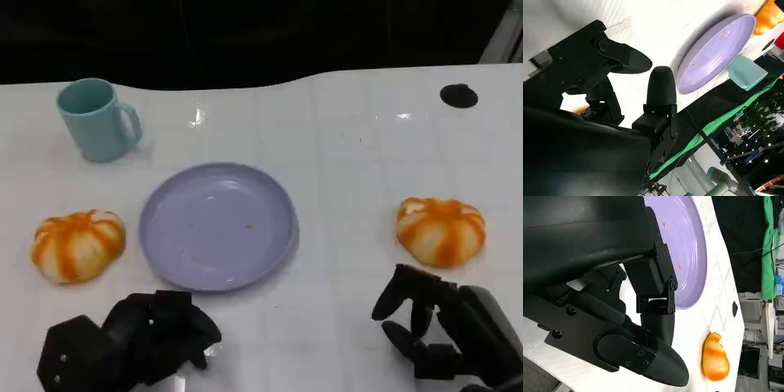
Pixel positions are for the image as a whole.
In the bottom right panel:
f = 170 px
1. Is point (x=593, y=368) less than 30 cm out from the lens?
(A) No
(B) Yes
B
2. Find the real distance, not the image one, between point (x=625, y=298) and point (x=632, y=294). I need it in centimeters.
1.2 cm
3. Range to point (x=625, y=298)?
(A) 10.0 cm
(B) 4.9 cm
(C) 20.4 cm
(D) 2.4 cm
C
4. Could you check if point (x=632, y=294) is closer to the camera than 40 cm?
(A) Yes
(B) No
A
5. Point (x=630, y=291) nearer to the lens than point (x=681, y=289)?
(A) No
(B) Yes
B
6. how far away is point (x=630, y=291) from point (x=715, y=346)
(A) 48.2 cm
(B) 87.8 cm
(C) 26.5 cm
(D) 14.6 cm
C
7. Please report the distance between the lens and point (x=715, y=346).
(A) 56.7 cm
(B) 37.4 cm
(C) 24.7 cm
B
